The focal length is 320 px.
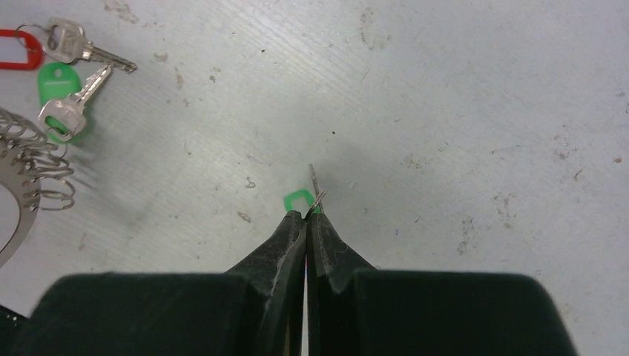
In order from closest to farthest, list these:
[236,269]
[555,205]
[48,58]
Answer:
[236,269], [48,58], [555,205]

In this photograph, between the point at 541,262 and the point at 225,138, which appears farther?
the point at 541,262

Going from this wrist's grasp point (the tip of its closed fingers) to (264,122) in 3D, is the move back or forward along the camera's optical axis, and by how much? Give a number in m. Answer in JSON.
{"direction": "forward", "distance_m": 0.058}

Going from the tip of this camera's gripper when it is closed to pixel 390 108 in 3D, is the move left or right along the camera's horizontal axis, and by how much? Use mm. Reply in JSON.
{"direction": "right", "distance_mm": 54}

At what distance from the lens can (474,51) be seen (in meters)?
0.203

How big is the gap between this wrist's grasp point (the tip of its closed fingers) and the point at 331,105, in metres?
0.088

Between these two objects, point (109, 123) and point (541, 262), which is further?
point (541, 262)

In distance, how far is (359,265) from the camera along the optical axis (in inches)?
3.22

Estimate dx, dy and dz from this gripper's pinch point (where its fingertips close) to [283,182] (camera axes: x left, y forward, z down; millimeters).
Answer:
(16, 68, -15)

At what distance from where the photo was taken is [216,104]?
20.4cm

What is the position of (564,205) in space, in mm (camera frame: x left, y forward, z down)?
(-183, 231, 21)

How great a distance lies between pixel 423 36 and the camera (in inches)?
7.85

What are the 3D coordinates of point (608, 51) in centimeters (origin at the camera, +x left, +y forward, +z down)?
(-19.2, 20.6, -8.2)

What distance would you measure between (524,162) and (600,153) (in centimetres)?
5.5

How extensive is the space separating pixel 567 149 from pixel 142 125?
0.287m

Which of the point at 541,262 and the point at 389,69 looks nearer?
the point at 389,69

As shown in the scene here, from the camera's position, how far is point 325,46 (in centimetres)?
19.8

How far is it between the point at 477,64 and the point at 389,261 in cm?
14.6

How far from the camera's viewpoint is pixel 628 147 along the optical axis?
223 millimetres

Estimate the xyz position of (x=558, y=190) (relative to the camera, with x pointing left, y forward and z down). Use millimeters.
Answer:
(-176, 228, 9)

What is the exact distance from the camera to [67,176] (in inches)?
8.30

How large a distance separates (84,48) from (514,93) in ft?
0.893

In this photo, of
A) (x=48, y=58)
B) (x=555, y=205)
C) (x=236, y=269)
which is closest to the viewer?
(x=236, y=269)

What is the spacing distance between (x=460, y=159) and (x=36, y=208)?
0.258 meters

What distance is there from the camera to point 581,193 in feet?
0.751

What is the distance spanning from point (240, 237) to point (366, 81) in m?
0.135

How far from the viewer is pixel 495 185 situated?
0.736 feet
